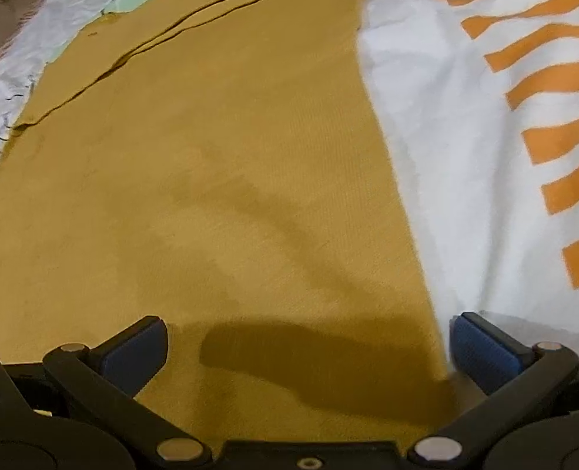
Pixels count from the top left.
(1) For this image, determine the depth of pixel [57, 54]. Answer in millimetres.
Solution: It's about 537 mm away.
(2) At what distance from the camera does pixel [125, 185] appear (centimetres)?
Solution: Estimated at 25 cm.
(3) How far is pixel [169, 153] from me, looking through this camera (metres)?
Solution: Pixel [169, 153] sits about 0.25 m away.
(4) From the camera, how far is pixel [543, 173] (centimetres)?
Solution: That's 15 cm.
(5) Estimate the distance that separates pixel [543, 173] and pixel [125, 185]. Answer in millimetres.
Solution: They're about 220 mm apart.
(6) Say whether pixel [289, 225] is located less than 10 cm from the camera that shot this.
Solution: no
